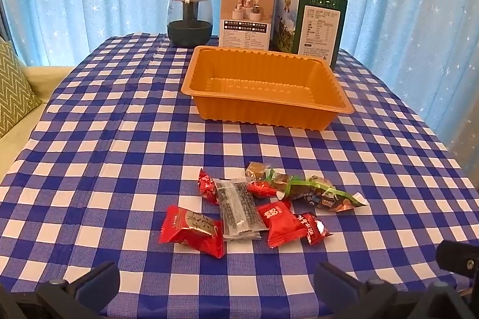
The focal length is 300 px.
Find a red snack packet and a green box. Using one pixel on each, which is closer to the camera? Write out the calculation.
Red snack packet: at (196, 230), depth ≈ 29.3 cm
Green box: at (301, 6), depth ≈ 56.4 cm
Comparison: 29.3 < 56.4
Closer to the camera: red snack packet
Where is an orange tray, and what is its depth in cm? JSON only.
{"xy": [237, 85], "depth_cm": 57.6}
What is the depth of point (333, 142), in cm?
46.8
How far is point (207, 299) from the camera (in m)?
0.27
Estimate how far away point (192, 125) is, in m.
0.48
